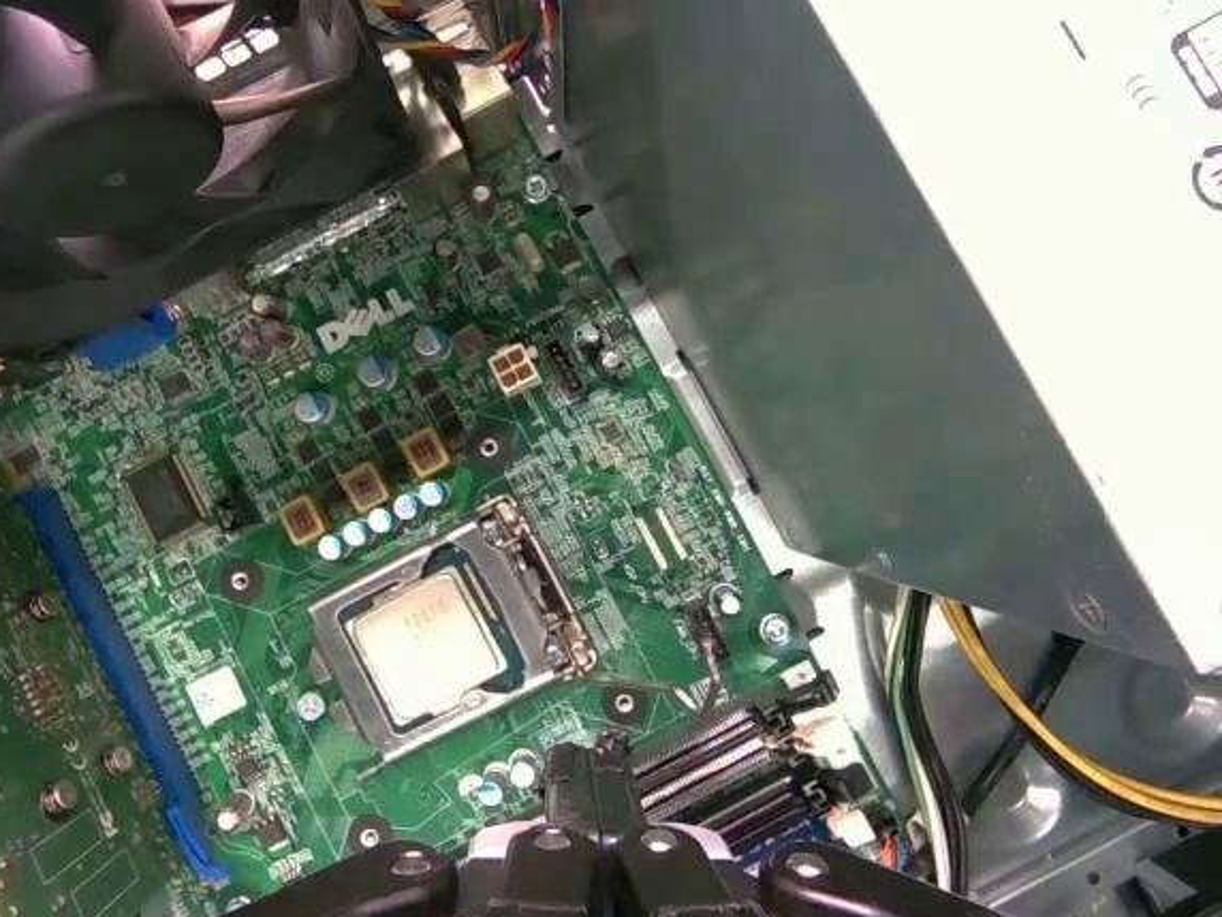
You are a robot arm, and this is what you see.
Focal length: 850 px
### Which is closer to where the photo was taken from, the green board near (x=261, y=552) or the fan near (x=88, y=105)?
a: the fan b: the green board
a: the fan

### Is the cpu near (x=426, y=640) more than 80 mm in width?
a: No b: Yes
a: No

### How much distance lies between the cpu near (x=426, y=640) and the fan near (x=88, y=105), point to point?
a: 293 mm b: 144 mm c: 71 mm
b: 144 mm

